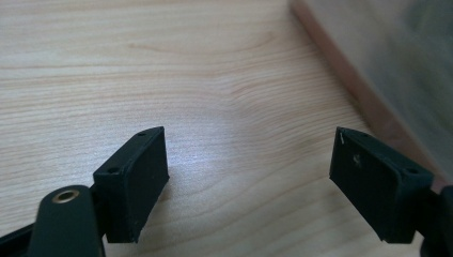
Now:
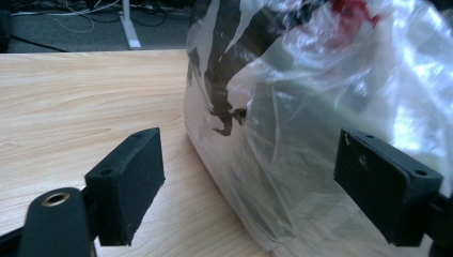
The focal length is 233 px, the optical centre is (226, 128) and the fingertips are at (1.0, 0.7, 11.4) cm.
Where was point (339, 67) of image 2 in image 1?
out of view
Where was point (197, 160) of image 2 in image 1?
[309, 49]
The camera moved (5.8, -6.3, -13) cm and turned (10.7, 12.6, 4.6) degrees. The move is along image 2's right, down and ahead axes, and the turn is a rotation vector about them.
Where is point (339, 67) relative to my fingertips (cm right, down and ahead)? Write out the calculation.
Same point in image 1: out of view, so can't triangulate
Depth ≈ 13.2 cm
Right of the camera = (x − centre x) × depth ÷ focal length = (339 − 226) × 13.2 ÷ 233 = 6.4 cm
Down from the camera = (y − centre y) × depth ÷ focal length = (67 − 128) × 13.2 ÷ 233 = -3.5 cm
From the fingertips = (right, down, depth) − fingertips = (6.4, -3.5, 13.2) − (1.0, 0.7, 11.4) = (5.4, -4.2, 1.8) cm
Between the fingers? no
